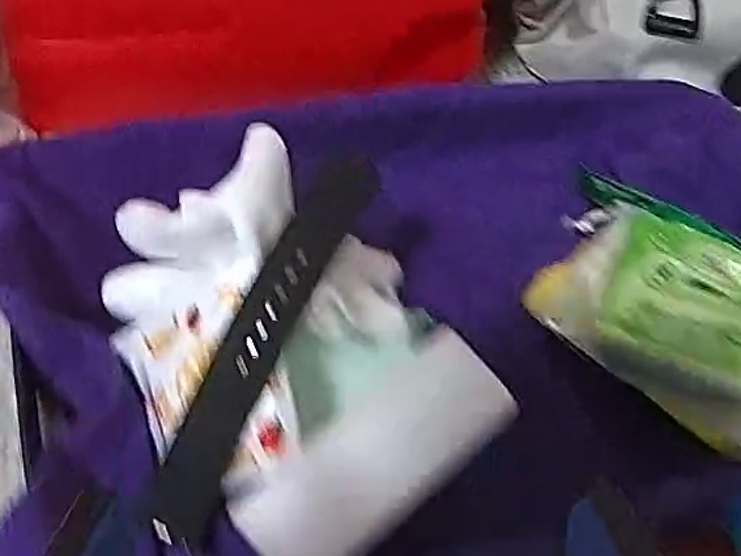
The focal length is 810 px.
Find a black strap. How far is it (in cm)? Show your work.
Location: (263, 343)
Endpoints: (168, 535), (344, 160)
Apparent span = sqrt((344 - 168)^2 + (535 - 160)^2) = 414 px
True span: about 12.6 cm
Distance from the camera = focal length * true span / apparent span = 810 * 12.6 / 414 = 24.7 cm
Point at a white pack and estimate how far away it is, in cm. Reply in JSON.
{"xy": [367, 448], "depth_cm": 20.9}
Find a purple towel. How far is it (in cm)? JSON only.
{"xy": [472, 173], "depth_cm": 37.1}
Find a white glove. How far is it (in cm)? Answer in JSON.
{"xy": [211, 225], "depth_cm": 25.5}
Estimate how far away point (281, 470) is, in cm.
20.8
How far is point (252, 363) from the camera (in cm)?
23.5
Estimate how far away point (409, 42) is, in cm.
36.6
